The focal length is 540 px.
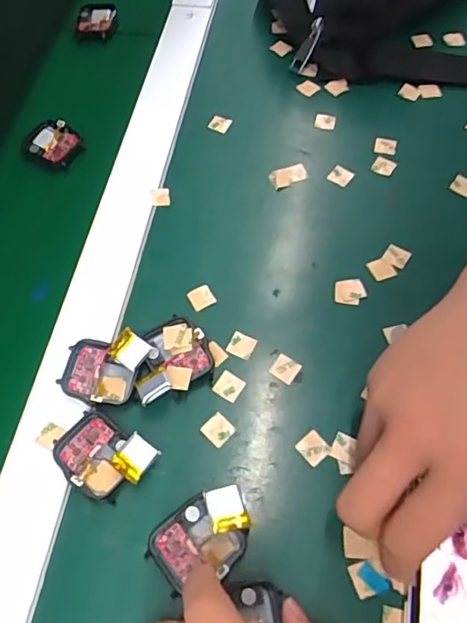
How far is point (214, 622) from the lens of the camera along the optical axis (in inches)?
8.55

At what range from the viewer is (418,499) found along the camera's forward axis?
0.244 meters

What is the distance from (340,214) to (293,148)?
71 mm

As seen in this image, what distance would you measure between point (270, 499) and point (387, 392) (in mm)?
92

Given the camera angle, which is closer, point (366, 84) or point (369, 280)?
point (369, 280)

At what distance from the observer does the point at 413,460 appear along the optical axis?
0.801 ft

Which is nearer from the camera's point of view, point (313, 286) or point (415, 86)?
point (313, 286)

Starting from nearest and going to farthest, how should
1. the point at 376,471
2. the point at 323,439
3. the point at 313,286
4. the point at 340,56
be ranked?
1. the point at 376,471
2. the point at 323,439
3. the point at 313,286
4. the point at 340,56

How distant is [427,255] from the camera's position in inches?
14.87

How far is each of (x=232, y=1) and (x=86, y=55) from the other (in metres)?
0.156

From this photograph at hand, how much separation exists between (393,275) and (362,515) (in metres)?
0.169

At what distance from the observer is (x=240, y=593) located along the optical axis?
0.874 ft

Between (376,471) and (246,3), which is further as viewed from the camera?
(246,3)

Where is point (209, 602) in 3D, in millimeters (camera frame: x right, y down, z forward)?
(-10, 119, 223)

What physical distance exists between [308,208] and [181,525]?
0.234m

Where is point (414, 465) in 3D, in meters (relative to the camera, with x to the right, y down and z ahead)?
(0.079, 0.068, 0.244)

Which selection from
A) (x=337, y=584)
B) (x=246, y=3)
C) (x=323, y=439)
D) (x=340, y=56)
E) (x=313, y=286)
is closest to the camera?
(x=337, y=584)

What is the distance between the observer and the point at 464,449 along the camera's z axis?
0.235 metres

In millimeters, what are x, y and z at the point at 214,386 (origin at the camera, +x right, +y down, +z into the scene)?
(-12, 46, 327)

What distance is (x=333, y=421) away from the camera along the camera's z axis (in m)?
0.320

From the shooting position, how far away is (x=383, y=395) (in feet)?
0.859

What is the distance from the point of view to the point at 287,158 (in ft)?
1.373

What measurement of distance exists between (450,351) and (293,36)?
0.346 meters
